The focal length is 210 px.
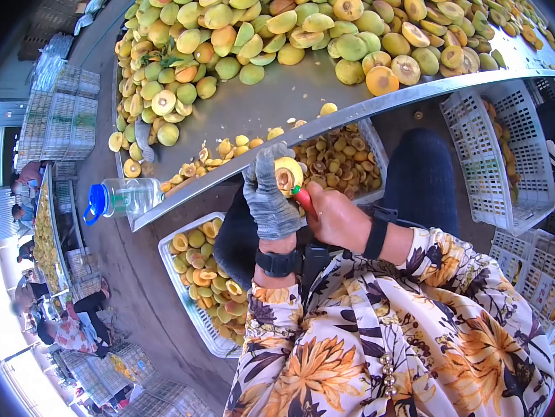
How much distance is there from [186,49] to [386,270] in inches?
22.82

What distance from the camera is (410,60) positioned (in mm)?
278

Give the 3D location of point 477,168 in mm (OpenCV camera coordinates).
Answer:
(710, -152, 500)

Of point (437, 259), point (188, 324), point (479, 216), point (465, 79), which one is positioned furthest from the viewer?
point (188, 324)

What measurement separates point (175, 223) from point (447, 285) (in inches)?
44.03

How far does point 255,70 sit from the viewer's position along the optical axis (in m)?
0.402

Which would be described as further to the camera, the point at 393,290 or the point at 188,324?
the point at 188,324

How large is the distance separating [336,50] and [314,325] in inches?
18.61

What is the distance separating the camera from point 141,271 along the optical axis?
1.151m

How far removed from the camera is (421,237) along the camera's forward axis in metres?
0.232

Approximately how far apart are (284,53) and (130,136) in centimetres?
47.6

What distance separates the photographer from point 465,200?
61.9 centimetres

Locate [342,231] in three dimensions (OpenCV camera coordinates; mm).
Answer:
(82, 29, 262)

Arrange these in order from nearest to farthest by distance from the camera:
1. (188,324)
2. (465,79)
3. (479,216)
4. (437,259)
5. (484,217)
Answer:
(437,259) < (465,79) < (484,217) < (479,216) < (188,324)

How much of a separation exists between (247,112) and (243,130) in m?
0.044

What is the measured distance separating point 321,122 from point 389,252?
232 millimetres

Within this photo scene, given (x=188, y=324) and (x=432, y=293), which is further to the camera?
(x=188, y=324)

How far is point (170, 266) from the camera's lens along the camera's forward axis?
0.717 m

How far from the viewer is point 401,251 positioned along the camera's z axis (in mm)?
233

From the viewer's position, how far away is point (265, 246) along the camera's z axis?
0.943ft

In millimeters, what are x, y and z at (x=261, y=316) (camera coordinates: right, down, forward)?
(-25, 158, 286)

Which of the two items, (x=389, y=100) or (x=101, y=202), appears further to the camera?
(x=101, y=202)

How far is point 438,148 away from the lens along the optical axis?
31.2 cm
